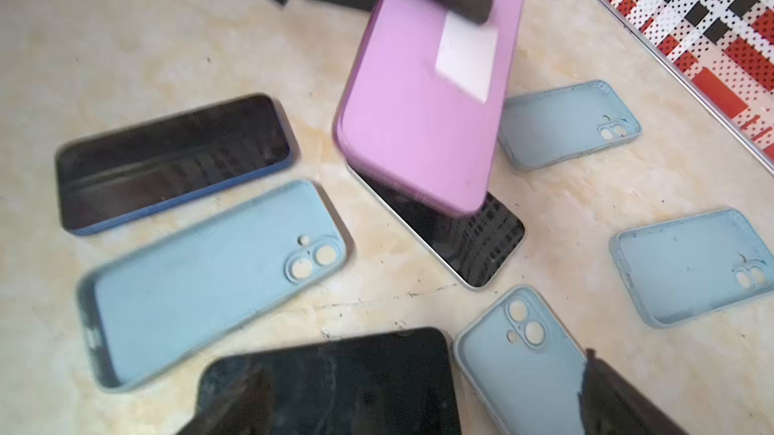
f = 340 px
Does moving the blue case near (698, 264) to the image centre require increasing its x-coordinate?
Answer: No.
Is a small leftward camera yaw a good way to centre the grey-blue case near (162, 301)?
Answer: Yes.
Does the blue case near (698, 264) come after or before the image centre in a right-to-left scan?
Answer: Before.
